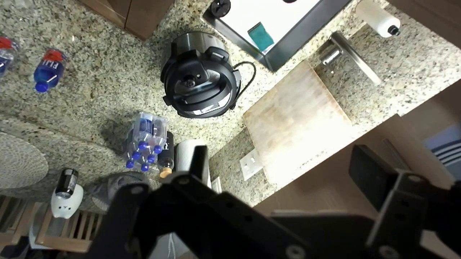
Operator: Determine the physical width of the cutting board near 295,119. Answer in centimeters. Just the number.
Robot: 37.1
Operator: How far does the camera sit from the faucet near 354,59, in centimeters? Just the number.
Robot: 72.7
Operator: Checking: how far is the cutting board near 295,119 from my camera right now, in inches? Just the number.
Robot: 40.2
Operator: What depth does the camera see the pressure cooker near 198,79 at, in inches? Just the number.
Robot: 30.1
